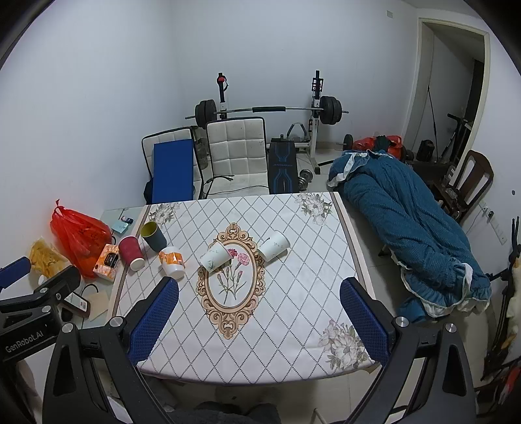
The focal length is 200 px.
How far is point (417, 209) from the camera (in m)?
1.204
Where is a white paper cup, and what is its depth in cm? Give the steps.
Position in the image: (277, 243)
Edge pixels: (261, 256), (285, 236)
Size in the image = √((285 − 261)² + (256 − 236)²) = 31 px
Real size ≈ 9.7 cm
Distance from the camera = focal length × real size ÷ size in the image = 200 × 9.7 ÷ 31 = 62.6 cm
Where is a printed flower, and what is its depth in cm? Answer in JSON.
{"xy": [243, 258], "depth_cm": 66.8}
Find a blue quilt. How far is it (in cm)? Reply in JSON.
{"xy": [429, 245], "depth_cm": 93.2}
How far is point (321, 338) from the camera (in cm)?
48.0
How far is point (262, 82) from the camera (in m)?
1.884
